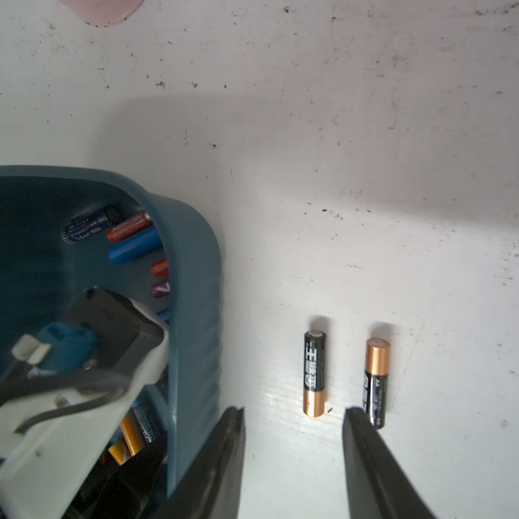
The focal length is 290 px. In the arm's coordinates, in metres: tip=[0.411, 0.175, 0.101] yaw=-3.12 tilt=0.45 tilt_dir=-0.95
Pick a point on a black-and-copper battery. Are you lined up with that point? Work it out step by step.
Black-and-copper battery: pixel (313, 337)
Going straight down, the gripper lands at: (326, 332)
Gap right in the picture ≈ -0.007 m
Gap up in the picture ≈ -0.002 m
Picture right, in the arm's axes = (cos(yaw), sin(yaw)) = (cos(-3.12), sin(-3.12)) = (-1.000, -0.022)
Picture up, in the arm's axes = (-sin(yaw), cos(yaw)) = (0.022, -1.000)
Move = gap right × picture right + gap up × picture up = -0.007 × (-1.000, -0.022) + (-0.002) × (0.022, -1.000) = (0.007, 0.002) m
Target = tip + move = (0.411, 0.175) + (0.007, 0.002) = (0.418, 0.177) m
Length of the move = √(0.007² + 0.002²) = 0.007 m
Lined up (within 0.02 m)? 0.007 < 0.02, so yes
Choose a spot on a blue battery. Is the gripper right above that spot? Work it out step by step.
Blue battery: pixel (143, 242)
Going straight down, the gripper lands at: (326, 332)
Gap right in the picture ≈ -0.126 m
Gap up in the picture ≈ 0.051 m
Picture right, in the arm's axes = (cos(yaw), sin(yaw)) = (cos(-3.12), sin(-3.12)) = (-1.000, -0.022)
Picture up, in the arm's axes = (-sin(yaw), cos(yaw)) = (0.022, -1.000)
Move = gap right × picture right + gap up × picture up = -0.126 × (-1.000, -0.022) + 0.051 × (0.022, -1.000) = (0.127, -0.048) m
Target = tip + move = (0.411, 0.175) + (0.127, -0.048) = (0.538, 0.127) m
Length of the move = √(0.127² + (-0.048)²) = 0.136 m
Lined up (within 0.02 m)? 0.136 ≥ 0.02, so no
